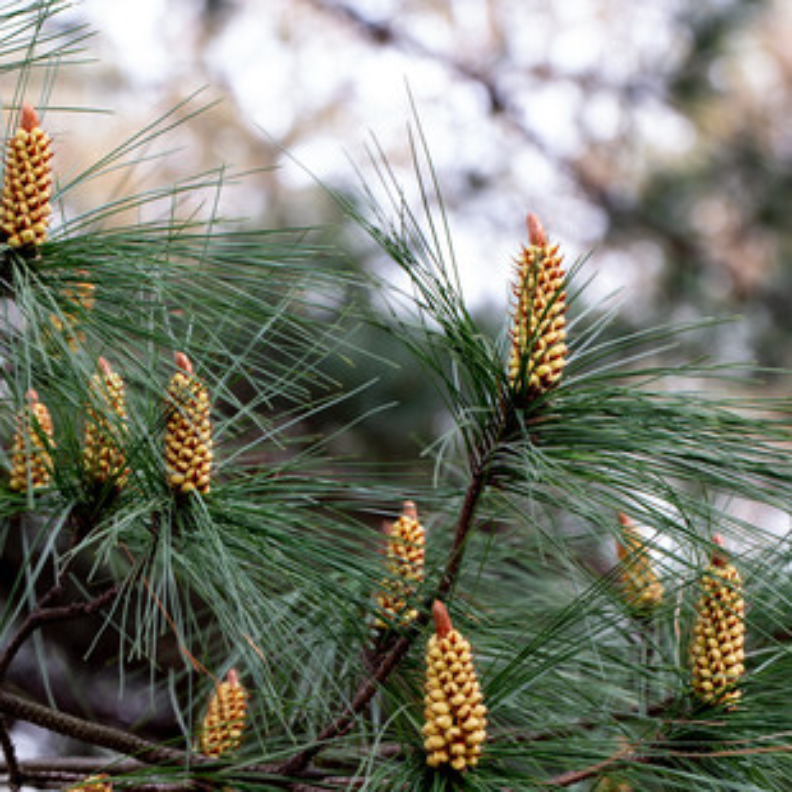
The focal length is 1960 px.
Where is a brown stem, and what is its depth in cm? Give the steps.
Location: (440, 594)
Edges: (297, 775), (514, 417)
Span in the image = √((514 - 297)² + (775 - 417)²) = 419 px
Real span ≈ 12.5 cm
Distance from the camera = focal length × real span / span in the image = 1960 × 12.5 / 419 = 58.5 cm
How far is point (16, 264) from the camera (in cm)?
59.1
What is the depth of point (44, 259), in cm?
60.0
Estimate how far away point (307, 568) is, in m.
0.618
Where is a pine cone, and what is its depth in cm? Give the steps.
Location: (537, 315)
Edges: (535, 397), (537, 218)
Span in the image = √((537 - 535)² + (397 - 218)²) = 179 px
Real span ≈ 5.4 cm
Distance from the camera = focal length × real span / span in the image = 1960 × 5.4 / 179 = 59.1 cm
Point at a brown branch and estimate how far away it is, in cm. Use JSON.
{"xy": [42, 622], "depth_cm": 59.7}
